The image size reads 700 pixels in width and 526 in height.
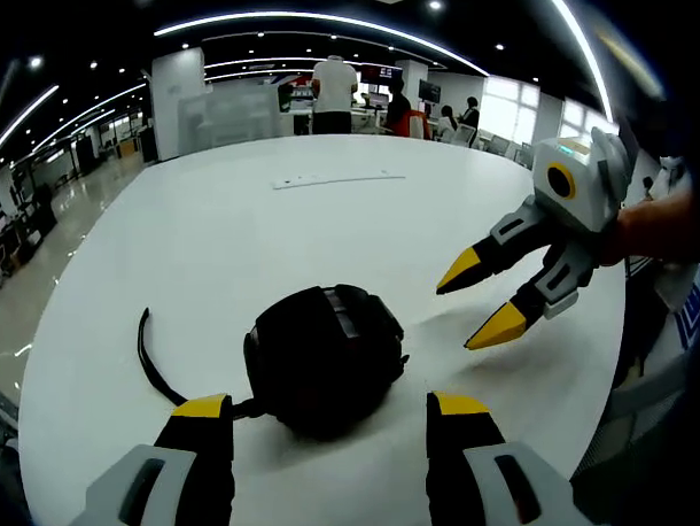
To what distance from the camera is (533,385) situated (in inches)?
5.94

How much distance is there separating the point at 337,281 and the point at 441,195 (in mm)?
318

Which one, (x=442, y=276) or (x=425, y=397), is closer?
(x=425, y=397)

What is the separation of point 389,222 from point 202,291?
0.255 meters

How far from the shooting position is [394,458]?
117 mm

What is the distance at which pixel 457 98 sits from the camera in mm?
4730

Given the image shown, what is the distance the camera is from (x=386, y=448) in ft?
0.402

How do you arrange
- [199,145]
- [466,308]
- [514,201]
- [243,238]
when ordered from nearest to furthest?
[466,308] < [243,238] < [514,201] < [199,145]

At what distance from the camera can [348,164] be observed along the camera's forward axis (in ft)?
1.798

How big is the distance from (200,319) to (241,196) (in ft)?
0.879

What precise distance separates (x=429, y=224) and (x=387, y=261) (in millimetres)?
120

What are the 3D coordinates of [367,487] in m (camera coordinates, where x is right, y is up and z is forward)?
(0.012, -0.135, 0.101)

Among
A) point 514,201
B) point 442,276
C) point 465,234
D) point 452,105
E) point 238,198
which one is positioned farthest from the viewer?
point 452,105

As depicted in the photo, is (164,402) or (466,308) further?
(466,308)

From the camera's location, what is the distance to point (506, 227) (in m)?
0.181

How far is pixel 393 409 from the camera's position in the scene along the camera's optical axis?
5.70 inches

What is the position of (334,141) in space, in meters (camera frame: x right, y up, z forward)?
(-0.052, 0.423, 0.777)

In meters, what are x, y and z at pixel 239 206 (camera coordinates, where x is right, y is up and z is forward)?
(-0.180, 0.095, 0.363)

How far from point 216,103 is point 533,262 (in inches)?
48.77

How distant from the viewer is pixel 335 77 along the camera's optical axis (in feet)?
5.607

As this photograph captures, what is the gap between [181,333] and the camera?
17.6 cm

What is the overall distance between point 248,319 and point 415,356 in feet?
0.476

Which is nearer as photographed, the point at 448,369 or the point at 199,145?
the point at 448,369
